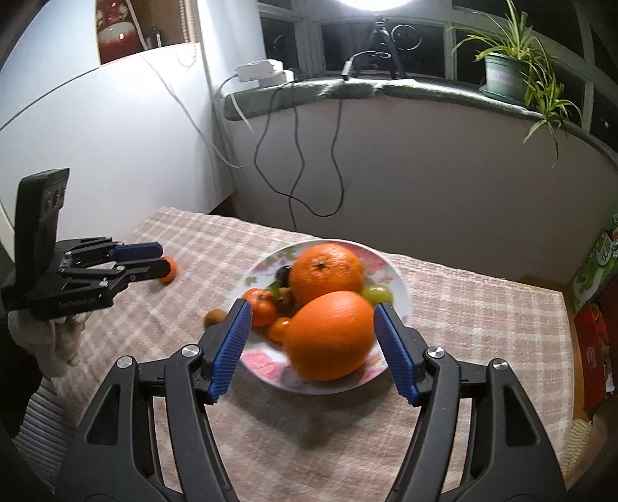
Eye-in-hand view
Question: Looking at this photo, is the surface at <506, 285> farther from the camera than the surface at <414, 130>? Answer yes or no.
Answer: No.

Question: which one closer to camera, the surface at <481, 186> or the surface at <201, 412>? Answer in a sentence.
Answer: The surface at <201, 412> is nearer the lens.

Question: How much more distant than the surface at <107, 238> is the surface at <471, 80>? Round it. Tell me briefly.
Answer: by 54 cm

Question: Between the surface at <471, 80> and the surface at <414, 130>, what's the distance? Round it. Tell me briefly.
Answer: Best guess: 83 cm.

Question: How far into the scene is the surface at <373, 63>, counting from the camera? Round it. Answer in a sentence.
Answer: It's roughly 91 cm from the lens.

